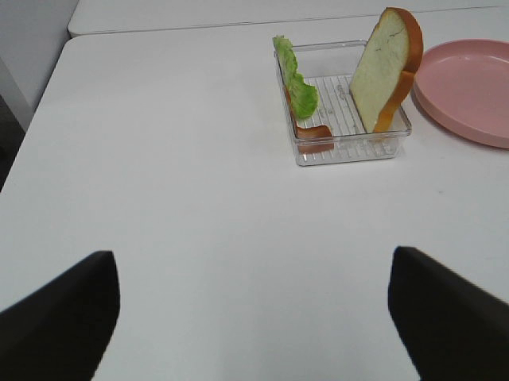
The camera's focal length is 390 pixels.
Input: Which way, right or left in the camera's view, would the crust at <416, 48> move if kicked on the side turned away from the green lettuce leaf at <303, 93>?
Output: left
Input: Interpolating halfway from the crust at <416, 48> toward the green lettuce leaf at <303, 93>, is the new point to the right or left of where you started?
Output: left
